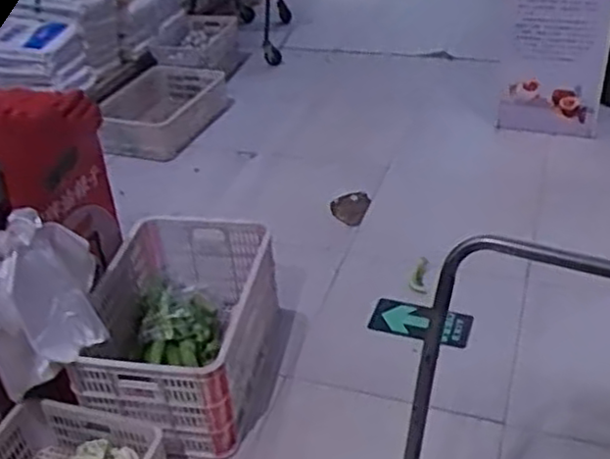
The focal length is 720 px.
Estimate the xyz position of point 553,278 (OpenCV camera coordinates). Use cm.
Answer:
(70.2, 13.7, 205.0)

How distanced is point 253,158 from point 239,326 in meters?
1.083

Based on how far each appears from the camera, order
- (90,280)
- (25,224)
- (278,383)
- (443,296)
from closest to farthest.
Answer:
(443,296) < (25,224) < (90,280) < (278,383)

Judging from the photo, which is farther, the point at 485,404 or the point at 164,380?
the point at 485,404

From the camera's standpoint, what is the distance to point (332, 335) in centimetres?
204.0

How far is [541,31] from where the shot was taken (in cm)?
265.4

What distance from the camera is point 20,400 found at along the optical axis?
5.378 feet

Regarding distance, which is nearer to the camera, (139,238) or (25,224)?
(25,224)

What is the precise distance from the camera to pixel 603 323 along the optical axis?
1.930 metres

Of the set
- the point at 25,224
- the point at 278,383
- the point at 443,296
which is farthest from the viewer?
the point at 278,383

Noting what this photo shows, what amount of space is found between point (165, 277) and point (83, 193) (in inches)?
14.71

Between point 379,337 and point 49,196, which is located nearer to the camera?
point 49,196

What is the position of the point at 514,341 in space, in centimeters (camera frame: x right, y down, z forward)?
(56.8, 30.4, 196.8)

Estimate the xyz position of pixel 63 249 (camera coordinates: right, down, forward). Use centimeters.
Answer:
(-54.4, 4.5, 162.4)

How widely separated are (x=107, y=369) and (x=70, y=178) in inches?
17.84

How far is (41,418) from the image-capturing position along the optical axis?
1720 millimetres

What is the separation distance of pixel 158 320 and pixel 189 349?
0.375 ft

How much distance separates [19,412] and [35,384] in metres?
0.117

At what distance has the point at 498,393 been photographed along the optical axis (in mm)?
1864

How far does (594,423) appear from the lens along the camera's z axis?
5.766ft

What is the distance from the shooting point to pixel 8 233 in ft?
5.039

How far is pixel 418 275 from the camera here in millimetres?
2197

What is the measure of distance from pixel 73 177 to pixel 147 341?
0.499m
